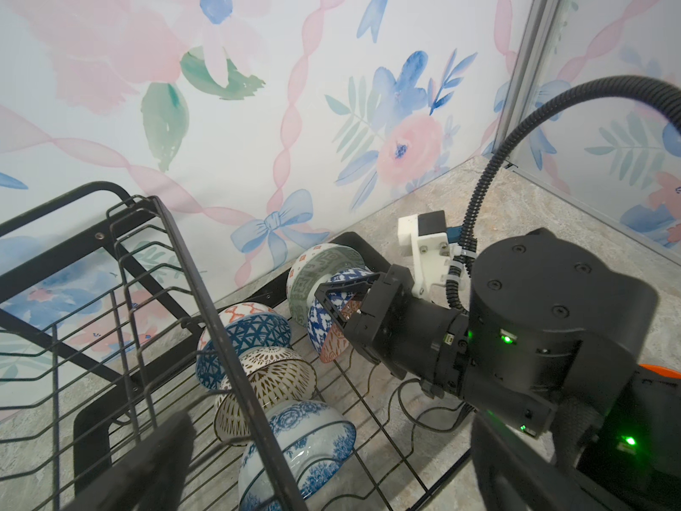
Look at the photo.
Prompt: Compute the depth of the raised slotted basket at (62, 354) in camera coordinates. Measure in inches. Roughly is fine.
Response: 10

Prompt: Determine whether the surface at (406, 456) or the surface at (558, 330) is closer to the camera.
Response: surface at (558, 330)

Prompt: Check which of the surface at (101, 89) and the surface at (636, 305) is farther from the camera.
Response: surface at (101, 89)

Prompt: How far off is the surface at (339, 222) from whoever took this picture? Measure in inches. Roughly is fine.
Response: 21

